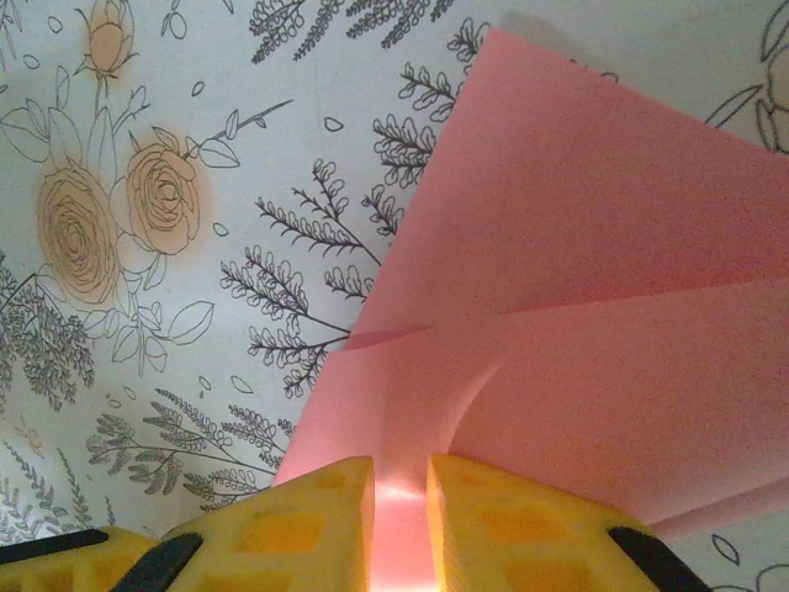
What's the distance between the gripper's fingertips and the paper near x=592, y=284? About 0.052 m.
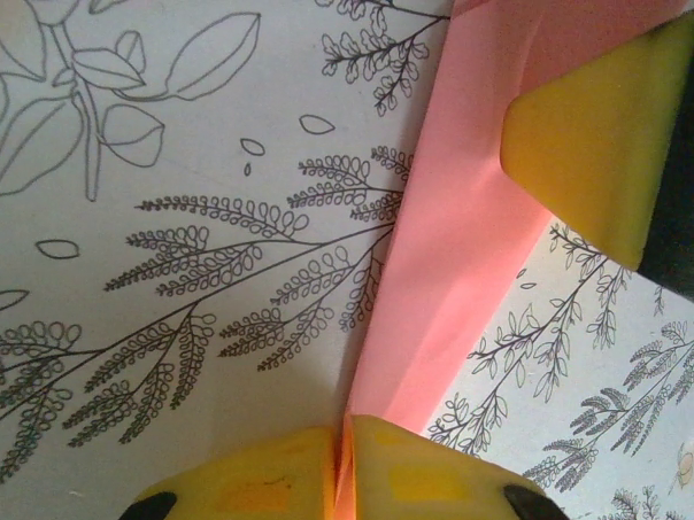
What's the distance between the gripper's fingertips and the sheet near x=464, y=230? About 0.054 m.
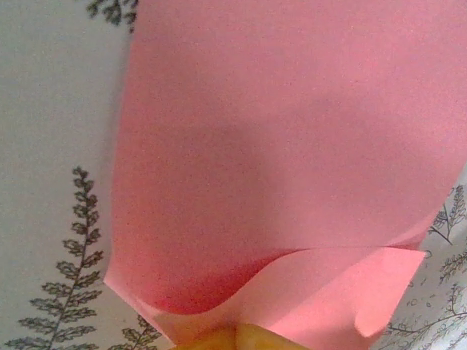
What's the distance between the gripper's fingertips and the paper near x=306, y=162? About 0.047 m.
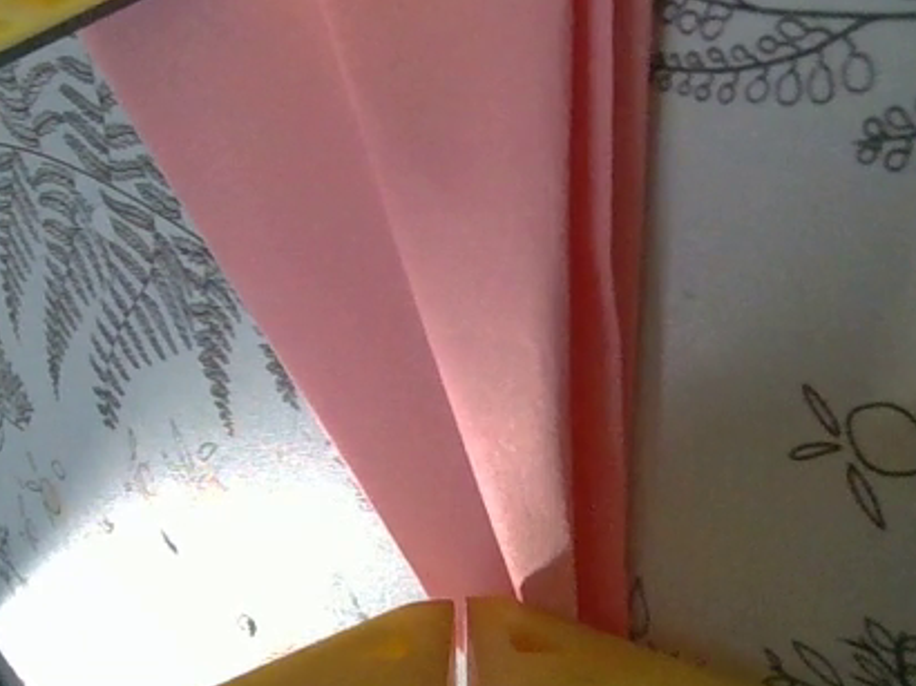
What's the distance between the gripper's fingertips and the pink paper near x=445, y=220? About 0.045 m.
